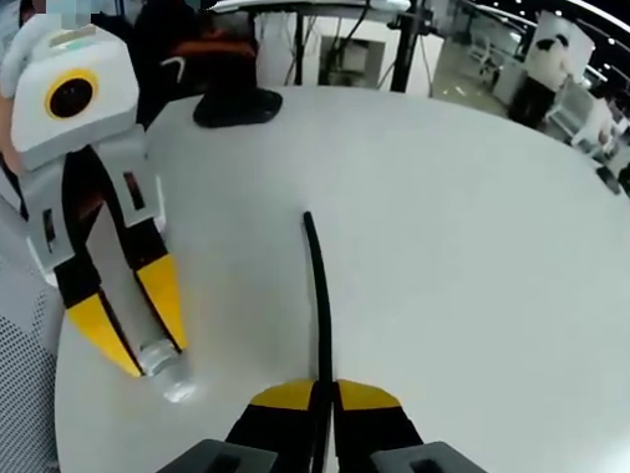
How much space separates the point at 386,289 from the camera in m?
0.153

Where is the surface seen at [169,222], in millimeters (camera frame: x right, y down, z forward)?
(-108, -12, 176)

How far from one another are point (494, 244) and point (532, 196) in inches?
5.19

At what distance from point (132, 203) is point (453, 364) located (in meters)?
0.199

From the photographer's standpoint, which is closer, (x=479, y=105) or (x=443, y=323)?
(x=443, y=323)

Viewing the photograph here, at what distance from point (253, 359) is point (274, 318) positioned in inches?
1.02

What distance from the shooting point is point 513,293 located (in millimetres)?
154

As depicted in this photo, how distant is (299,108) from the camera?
28.7 centimetres

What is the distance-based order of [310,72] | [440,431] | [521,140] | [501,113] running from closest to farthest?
[440,431], [521,140], [310,72], [501,113]

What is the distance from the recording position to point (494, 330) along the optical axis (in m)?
0.137

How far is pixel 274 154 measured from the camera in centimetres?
22.7

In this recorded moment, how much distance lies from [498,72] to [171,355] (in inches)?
178.24

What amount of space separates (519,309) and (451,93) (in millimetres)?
3166

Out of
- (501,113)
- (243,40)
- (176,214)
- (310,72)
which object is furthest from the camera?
(501,113)

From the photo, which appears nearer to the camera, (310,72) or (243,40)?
(243,40)

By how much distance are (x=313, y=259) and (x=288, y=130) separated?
15.8 cm

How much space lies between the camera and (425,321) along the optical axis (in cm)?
14.1

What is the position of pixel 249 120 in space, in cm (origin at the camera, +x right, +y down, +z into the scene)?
(-6.8, -12.2, 25.1)

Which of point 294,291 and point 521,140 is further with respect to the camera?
point 521,140

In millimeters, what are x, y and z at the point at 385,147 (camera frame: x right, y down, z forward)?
(69, -89, 245)

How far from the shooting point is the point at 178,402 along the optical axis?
104 mm

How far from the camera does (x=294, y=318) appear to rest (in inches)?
5.49

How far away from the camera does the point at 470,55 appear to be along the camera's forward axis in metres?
3.136
